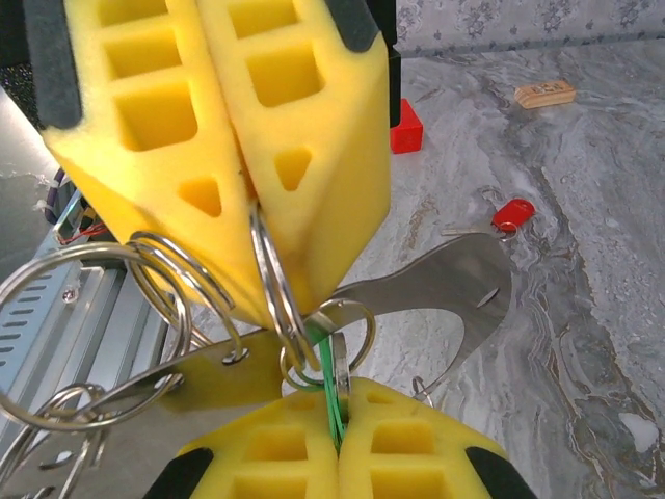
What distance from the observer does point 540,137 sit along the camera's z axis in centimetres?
43.2

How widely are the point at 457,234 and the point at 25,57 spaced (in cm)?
31.1

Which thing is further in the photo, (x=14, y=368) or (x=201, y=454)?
(x=14, y=368)

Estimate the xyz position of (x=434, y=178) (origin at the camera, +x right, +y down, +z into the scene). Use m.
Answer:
(0.098, -0.070, 0.395)

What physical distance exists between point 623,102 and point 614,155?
0.388 ft

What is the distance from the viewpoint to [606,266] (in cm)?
31.1

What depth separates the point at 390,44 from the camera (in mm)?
112

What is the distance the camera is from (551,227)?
0.343 m

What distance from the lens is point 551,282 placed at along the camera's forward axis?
0.997ft

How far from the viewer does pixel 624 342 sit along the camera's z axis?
0.268 metres

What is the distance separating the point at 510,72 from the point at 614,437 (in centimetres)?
46.9

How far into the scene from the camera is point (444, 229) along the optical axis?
349mm

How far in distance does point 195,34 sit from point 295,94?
1.7cm

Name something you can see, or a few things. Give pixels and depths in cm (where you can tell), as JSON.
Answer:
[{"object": "tabletop", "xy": [583, 311], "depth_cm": 28.6}, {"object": "featherweight green key", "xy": [336, 399], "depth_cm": 7.9}, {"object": "red key", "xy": [513, 215], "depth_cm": 34.6}, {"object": "keyring", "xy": [268, 279]}]

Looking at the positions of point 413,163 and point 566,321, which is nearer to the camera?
point 566,321

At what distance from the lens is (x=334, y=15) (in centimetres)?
6.2

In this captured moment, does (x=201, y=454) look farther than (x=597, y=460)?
No

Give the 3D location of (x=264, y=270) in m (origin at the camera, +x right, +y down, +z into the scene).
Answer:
(-0.008, 0.002, 0.049)
